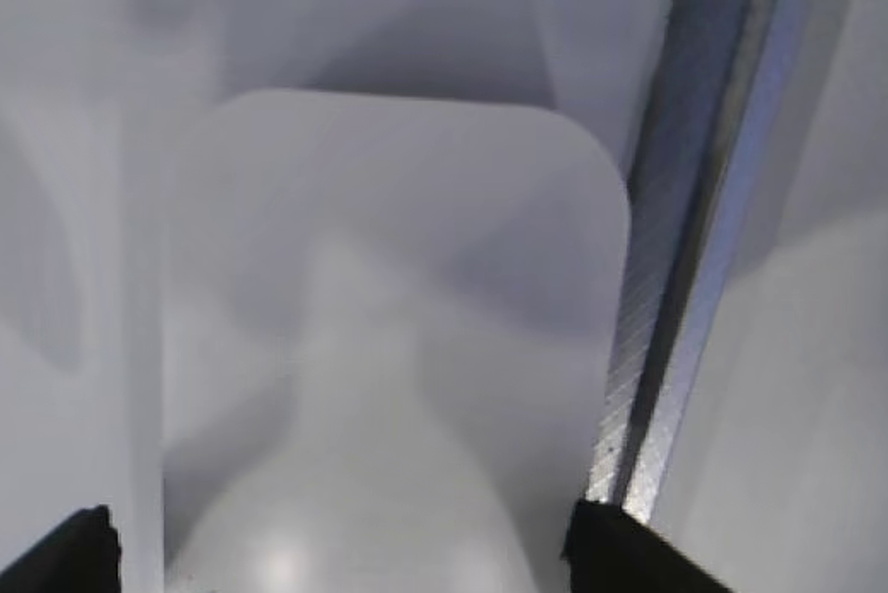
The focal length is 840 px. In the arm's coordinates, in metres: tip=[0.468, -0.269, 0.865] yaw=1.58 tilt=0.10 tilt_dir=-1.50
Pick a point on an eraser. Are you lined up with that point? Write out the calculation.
Eraser: at (388, 463)
Where the gripper would land: (345, 521)
Offset right in the picture ~ 0.007 m
Offset up in the picture ~ 0.010 m
Picture right, in the arm's axes = (cos(yaw), sin(yaw)) = (cos(1.58), sin(1.58)) = (-0.009, 1.000)
Picture up, in the arm's axes = (-sin(yaw), cos(yaw)) = (-1.000, -0.009)
Move = offset right * picture right + offset up * picture up = 0.007 * (-0.009, 1.000) + 0.010 * (-1.000, -0.009) = (-0.010, 0.007) m
Goal = tip + move = (0.468, -0.269) + (-0.010, 0.007) = (0.458, -0.262) m
Length of the move = sqrt((-0.010)**2 + 0.007**2) = 0.012 m
Lined up (within 0.02 m)? 0.012 < 0.02, so yes
